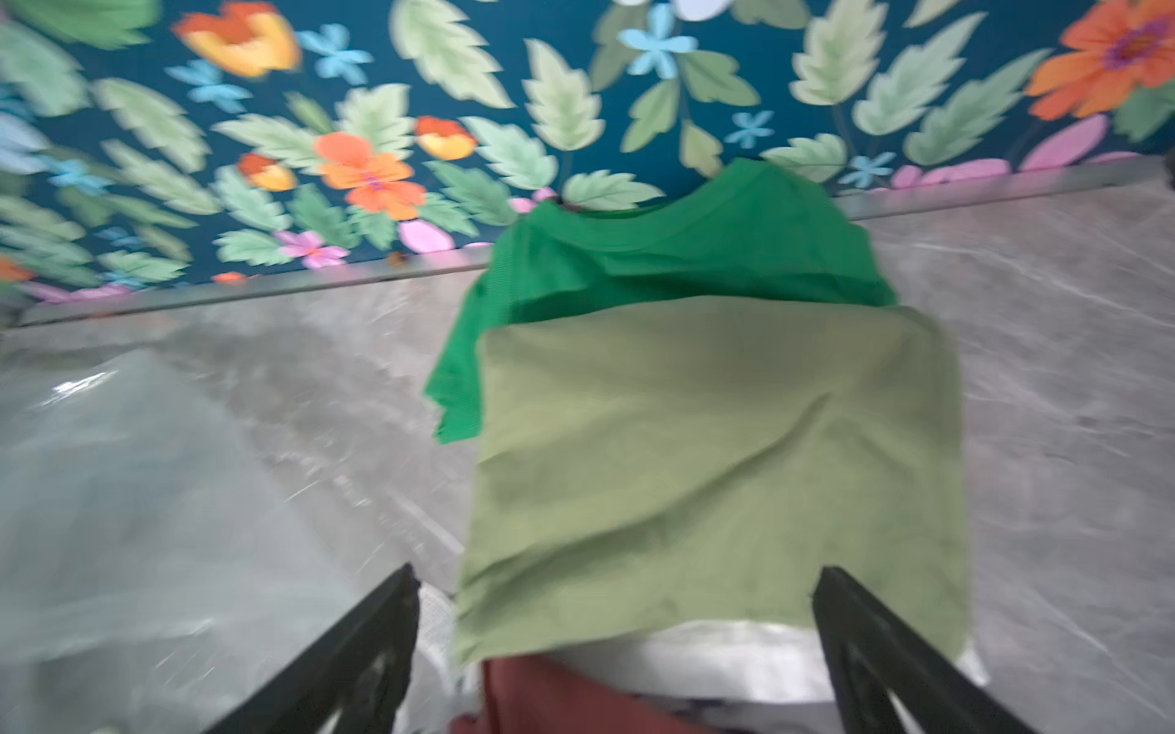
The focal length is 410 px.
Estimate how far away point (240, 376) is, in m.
0.394
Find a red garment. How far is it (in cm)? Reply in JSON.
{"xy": [540, 699], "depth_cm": 21.4}
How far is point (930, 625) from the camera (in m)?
0.173
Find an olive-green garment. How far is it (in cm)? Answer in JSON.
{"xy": [719, 444], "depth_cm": 20.5}
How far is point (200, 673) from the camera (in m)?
0.302
